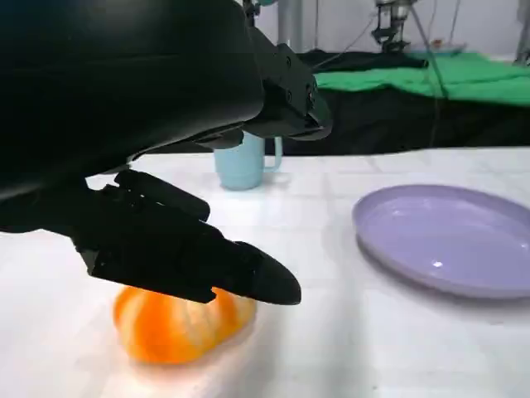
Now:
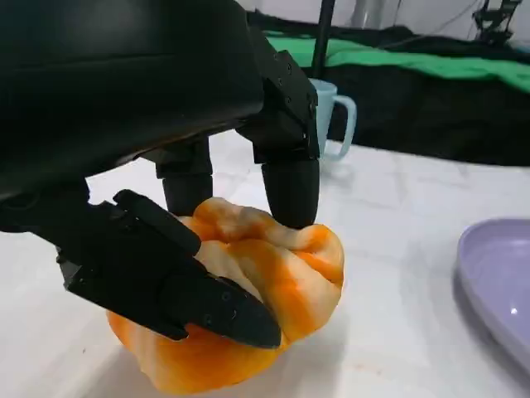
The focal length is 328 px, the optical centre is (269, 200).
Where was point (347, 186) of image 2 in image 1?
[286, 187]
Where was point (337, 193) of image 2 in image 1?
[279, 193]
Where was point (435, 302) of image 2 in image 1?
[344, 247]
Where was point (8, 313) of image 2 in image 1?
[72, 304]
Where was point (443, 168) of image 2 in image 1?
[357, 162]
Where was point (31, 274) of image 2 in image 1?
[76, 281]
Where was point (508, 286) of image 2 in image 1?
[390, 229]
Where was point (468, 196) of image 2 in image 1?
[373, 178]
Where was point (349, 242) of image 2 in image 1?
[289, 223]
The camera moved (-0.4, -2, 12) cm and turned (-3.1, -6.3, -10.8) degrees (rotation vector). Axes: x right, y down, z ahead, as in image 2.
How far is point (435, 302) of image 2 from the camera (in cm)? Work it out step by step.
Same point in image 1: (344, 247)
Lens distortion: small
Without the rotation = (344, 247) rotated by (3.1, 6.3, 10.8) degrees = (373, 247)
Parallax in x = 373 - 435 = -62 px
Pixels from centre = 373 - 269 = 104 px
Depth = (focal length × move right - pixels from centre × move ahead) / parallax = (328 × (-0.4) - 104 × 12) / (-62) = (-131.2 - 1248) / (-62) = -1379.2 / (-62) = 22.2 cm
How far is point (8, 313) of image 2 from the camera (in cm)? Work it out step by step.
Same point in image 1: (72, 304)
Lens distortion: small
Without the rotation = (72, 304) rotated by (3.1, 6.3, 10.8) degrees = (107, 247)
Parallax in x = 107 - 8 = 99 px
Pixels from centre = 107 - 269 = -162 px
Depth = (focal length × move right - pixels from centre × move ahead) / parallax = (328 × (-0.4) - (-162) × 12) / 99 = (-131.2 - (-1944)) / 99 = 1812.8 / 99 = 18.3 cm
